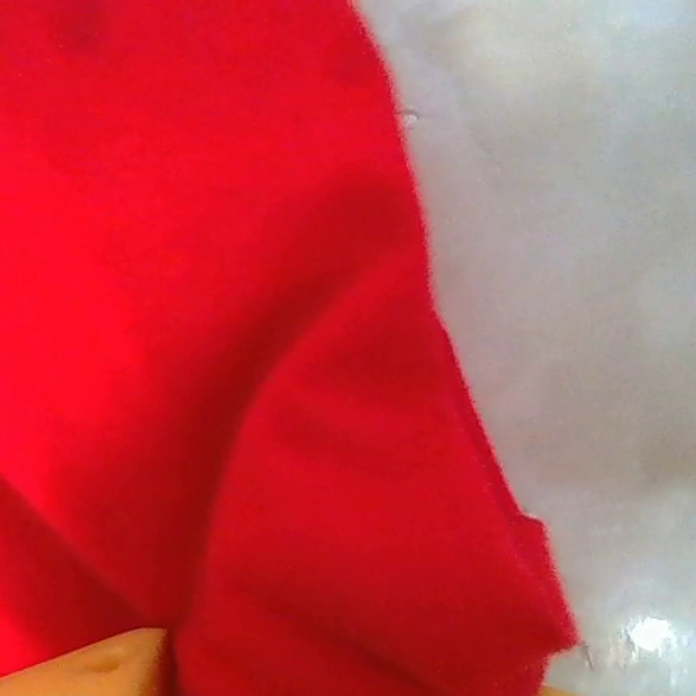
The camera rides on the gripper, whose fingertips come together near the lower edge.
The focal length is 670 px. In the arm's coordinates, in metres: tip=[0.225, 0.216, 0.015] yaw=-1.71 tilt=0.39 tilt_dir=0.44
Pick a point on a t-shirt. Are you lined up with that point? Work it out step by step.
T-shirt: at (135, 337)
Spot straight below the gripper: (257, 662)
Gap right in the image: about -0.017 m
Gap up in the image: about 0.046 m
Image right, in the arm's axes = (cos(yaw), sin(yaw)) = (cos(-1.71), sin(-1.71)) = (-0.139, -0.990)
Image up, in the arm's axes = (-sin(yaw), cos(yaw)) = (0.990, -0.139)
Move = gap right * image right + gap up * image up = -0.017 * (-0.139, -0.990) + 0.046 * (0.990, -0.139) = (0.048, 0.010) m
New position = tip + move = (0.225, 0.216) + (0.048, 0.010) = (0.273, 0.226) m
Length of the move = sqrt(0.048^2 + 0.010^2) = 0.049 m
Lined up (within 0.02 m)? 0.049 >= 0.02, so no
